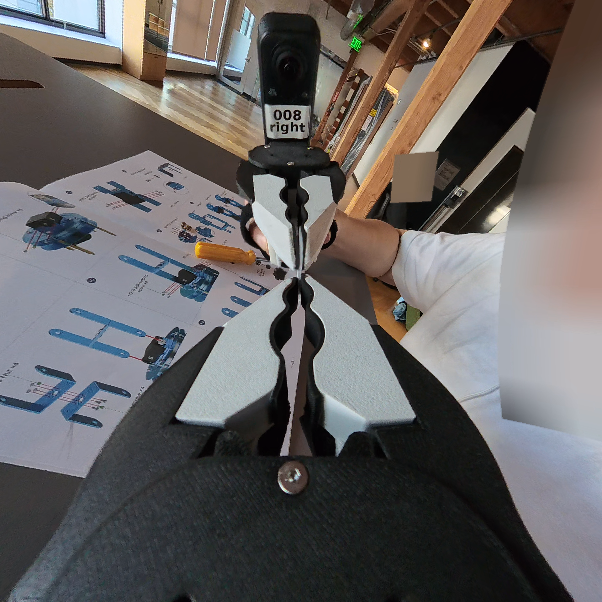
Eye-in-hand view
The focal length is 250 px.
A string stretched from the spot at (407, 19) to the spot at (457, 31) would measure 7.3 ft.
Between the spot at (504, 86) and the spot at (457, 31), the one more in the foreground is the spot at (457, 31).
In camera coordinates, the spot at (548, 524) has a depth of 0.6 ft.
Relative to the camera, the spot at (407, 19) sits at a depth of 10.6 ft.
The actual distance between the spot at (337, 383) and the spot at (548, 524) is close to 0.7 ft.
